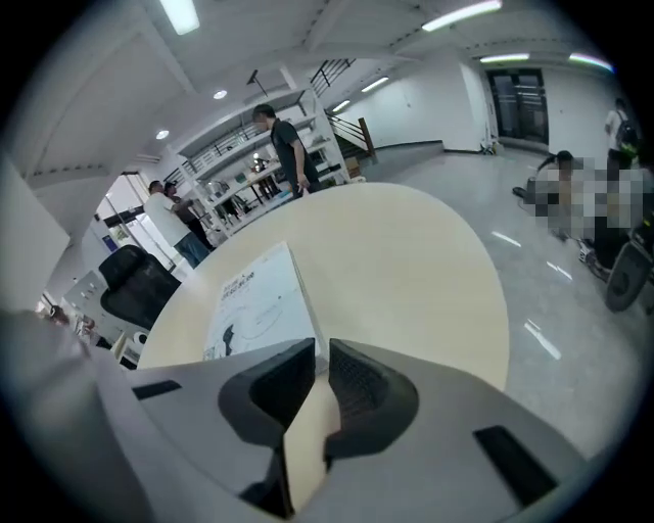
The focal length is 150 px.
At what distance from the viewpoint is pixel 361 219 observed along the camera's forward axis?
0.289 metres

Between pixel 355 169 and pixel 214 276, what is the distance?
10.527ft

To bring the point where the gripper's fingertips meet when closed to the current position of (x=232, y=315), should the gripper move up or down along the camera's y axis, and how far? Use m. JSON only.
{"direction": "down", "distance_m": 0.029}

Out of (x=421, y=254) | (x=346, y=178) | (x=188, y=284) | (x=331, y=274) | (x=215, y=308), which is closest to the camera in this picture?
(x=421, y=254)

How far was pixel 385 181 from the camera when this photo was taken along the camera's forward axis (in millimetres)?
2878

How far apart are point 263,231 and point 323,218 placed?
0.840 ft

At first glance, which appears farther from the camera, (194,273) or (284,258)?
(194,273)

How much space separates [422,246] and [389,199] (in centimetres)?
17.7

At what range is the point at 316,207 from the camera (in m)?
0.456

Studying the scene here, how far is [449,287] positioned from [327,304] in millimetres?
130

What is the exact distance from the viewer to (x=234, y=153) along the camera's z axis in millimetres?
1490

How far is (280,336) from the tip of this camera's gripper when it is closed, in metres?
0.071

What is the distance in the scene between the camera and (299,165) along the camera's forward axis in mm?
1145

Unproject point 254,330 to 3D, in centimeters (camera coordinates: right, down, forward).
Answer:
(-8.9, 8.5, 18.1)

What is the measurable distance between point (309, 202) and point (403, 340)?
1.743ft

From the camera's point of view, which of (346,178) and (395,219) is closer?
(395,219)

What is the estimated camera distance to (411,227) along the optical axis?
21.3 centimetres

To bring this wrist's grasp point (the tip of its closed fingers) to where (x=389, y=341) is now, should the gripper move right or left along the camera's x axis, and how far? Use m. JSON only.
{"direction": "right", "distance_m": 0.063}

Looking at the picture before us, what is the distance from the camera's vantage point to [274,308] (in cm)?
19.6

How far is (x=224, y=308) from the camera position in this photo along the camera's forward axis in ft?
0.808

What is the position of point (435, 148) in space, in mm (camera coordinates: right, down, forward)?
(3219, -3344, 3229)

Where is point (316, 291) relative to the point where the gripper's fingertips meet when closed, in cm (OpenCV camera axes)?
(-0.3, -1.8, 9.0)

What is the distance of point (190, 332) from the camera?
0.245 meters

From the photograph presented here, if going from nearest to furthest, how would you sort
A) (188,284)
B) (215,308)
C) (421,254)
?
(421,254) → (215,308) → (188,284)

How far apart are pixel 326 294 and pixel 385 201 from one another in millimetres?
249

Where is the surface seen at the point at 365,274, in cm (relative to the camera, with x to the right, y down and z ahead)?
(5.0, 1.2, 18.4)

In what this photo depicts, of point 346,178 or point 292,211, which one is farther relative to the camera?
point 346,178
